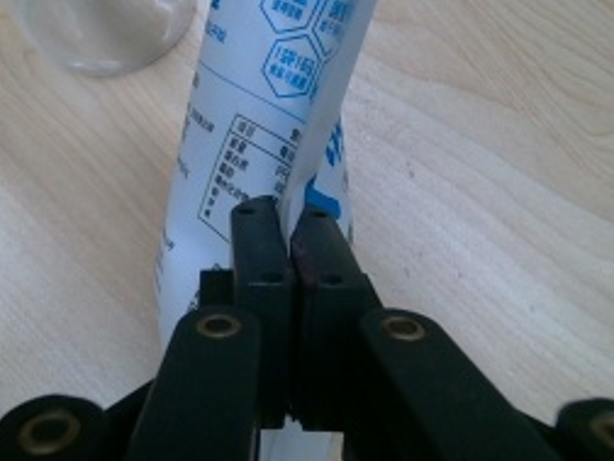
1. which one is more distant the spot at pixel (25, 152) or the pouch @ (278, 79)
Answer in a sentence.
The spot at pixel (25, 152) sits farther back.
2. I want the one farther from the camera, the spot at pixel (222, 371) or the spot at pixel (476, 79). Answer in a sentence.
It's the spot at pixel (476, 79).
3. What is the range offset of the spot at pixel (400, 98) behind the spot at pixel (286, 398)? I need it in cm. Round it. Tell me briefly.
by 15 cm
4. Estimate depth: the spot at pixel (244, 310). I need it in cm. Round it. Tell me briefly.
8 cm, roughly.
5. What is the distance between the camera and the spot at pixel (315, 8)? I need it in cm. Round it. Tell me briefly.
Roughly 10 cm from the viewpoint.
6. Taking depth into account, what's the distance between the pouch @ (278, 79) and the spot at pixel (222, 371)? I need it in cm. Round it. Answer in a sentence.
I'd say 6 cm.
